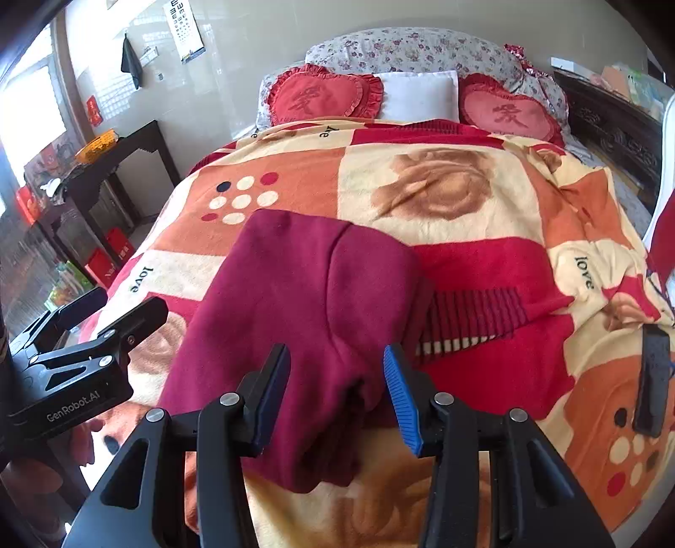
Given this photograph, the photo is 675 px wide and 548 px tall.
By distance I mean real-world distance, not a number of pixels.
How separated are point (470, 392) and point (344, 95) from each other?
86.2cm

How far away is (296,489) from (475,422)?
0.116m

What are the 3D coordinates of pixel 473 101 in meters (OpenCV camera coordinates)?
(0.474, -0.640, 0.657)

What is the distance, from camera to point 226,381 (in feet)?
0.555

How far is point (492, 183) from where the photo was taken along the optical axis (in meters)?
0.303

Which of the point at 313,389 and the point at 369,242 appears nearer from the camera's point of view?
the point at 313,389

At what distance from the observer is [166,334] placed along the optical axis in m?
0.270

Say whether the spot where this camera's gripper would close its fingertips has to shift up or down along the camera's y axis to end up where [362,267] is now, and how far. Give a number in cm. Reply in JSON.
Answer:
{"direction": "up", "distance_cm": 5.0}

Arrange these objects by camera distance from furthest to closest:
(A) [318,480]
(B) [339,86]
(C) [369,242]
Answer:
(B) [339,86], (C) [369,242], (A) [318,480]

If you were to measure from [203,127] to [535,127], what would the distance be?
174.1 cm

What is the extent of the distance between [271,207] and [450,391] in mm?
357

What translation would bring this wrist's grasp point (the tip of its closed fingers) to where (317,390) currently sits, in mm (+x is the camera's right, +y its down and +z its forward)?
(-15, 33, 29)

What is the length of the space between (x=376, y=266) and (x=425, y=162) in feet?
0.718

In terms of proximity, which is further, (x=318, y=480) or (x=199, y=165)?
(x=199, y=165)

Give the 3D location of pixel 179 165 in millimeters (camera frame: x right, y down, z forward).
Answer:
(-1162, -862, 1487)

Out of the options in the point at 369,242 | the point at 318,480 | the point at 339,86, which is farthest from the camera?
the point at 339,86

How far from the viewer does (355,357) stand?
16.8 centimetres

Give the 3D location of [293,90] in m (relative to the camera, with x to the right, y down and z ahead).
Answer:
(-0.163, -0.701, 0.745)

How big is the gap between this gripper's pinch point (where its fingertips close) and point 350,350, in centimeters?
4.6

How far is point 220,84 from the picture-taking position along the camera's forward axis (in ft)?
3.457

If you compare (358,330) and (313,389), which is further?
(358,330)

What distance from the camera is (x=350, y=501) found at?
5.59 inches

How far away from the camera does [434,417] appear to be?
0.232 feet

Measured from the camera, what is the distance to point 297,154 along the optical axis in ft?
1.427

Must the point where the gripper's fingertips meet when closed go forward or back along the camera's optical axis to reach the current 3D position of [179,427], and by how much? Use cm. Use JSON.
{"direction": "back", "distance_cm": 6.7}

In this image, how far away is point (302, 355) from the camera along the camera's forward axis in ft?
0.588

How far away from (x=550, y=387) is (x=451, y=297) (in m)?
0.138
